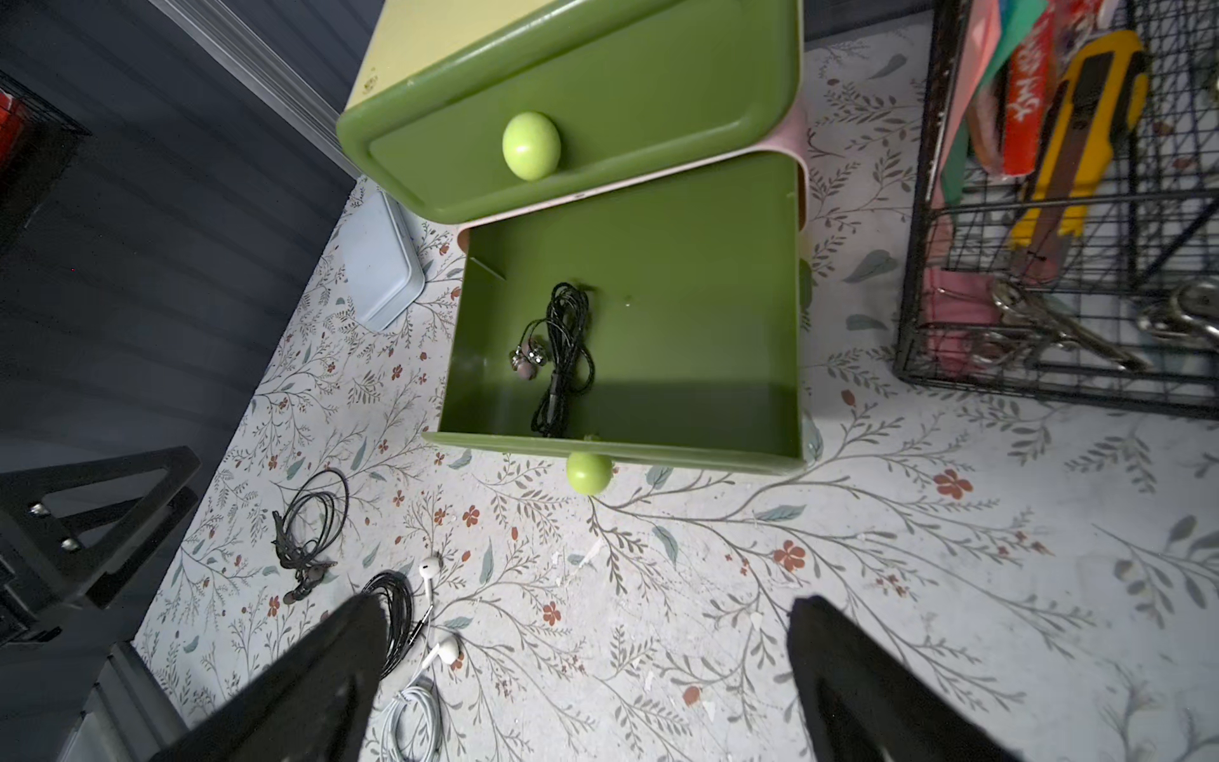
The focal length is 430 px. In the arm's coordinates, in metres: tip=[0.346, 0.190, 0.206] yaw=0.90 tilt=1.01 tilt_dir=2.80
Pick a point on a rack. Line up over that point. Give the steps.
Rack: at (1055, 391)
Where the gripper would land: (742, 612)
Error right in the picture ≈ 0.170 m
Error up in the picture ≈ 0.096 m
Picture right, in the arm's axes = (cos(yaw), sin(yaw)) = (cos(0.90), sin(0.90)) = (0.622, 0.783)
Picture up, in the arm's axes = (-sin(yaw), cos(yaw)) = (-0.783, 0.622)
Move = error right × picture right + error up × picture up = 0.170 × (0.622, 0.783) + 0.096 × (-0.783, 0.622) = (0.031, 0.193) m
Target = tip + move = (0.346, 0.190) + (0.031, 0.193) = (0.377, 0.383) m
Length of the move = √(0.031² + 0.193²) = 0.195 m
Lined up before moving (within 0.02 m)? 0.195 ≥ 0.02, so no
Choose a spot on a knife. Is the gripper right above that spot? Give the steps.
Knife: at (1082, 119)
Where the gripper would land: (742, 612)
Error right in the picture ≈ 0.224 m
Error up in the picture ≈ 0.233 m
Picture right, in the arm's axes = (cos(yaw), sin(yaw)) = (cos(0.90), sin(0.90)) = (0.622, 0.783)
Picture up, in the arm's axes = (-sin(yaw), cos(yaw)) = (-0.783, 0.622)
Move = error right × picture right + error up × picture up = 0.224 × (0.622, 0.783) + 0.233 × (-0.783, 0.622) = (-0.043, 0.320) m
Target = tip + move = (0.346, 0.190) + (-0.043, 0.320) = (0.303, 0.510) m
Length of the move = √((-0.043)² + 0.320²) = 0.323 m
Lined up (within 0.02 m)? 0.323 ≥ 0.02, so no
